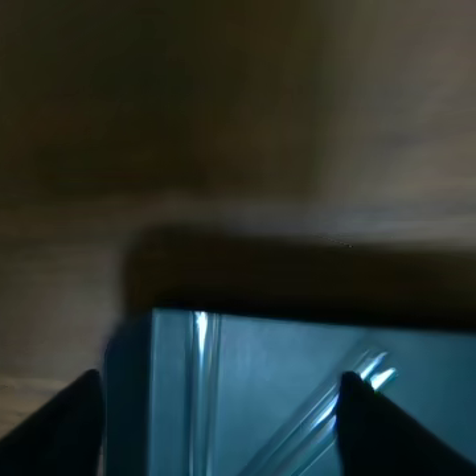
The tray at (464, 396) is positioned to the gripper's right.
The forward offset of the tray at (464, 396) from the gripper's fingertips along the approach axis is 0.083 metres.
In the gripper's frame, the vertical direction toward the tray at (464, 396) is down.
